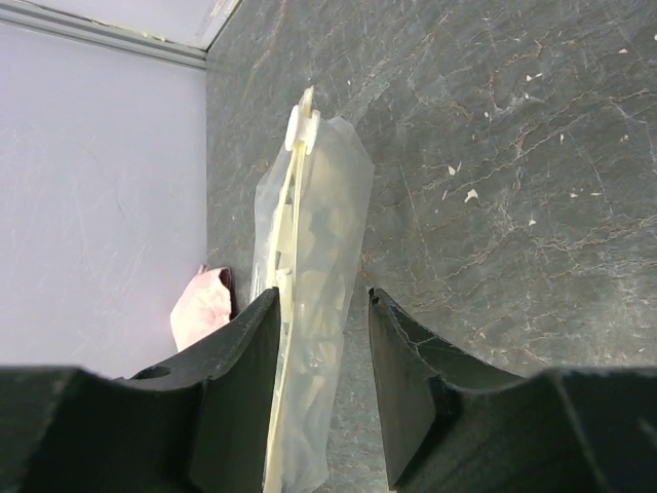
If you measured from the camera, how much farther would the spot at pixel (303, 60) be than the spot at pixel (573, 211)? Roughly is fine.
24 centimeters
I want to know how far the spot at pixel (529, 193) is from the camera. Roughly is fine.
23 centimeters
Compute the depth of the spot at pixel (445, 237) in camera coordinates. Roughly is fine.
28 centimeters
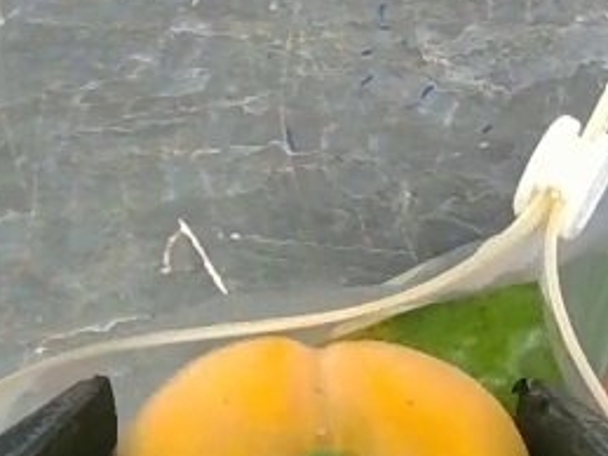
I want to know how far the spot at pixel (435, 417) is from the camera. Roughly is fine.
12 centimeters
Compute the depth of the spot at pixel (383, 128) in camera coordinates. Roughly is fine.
40 centimeters
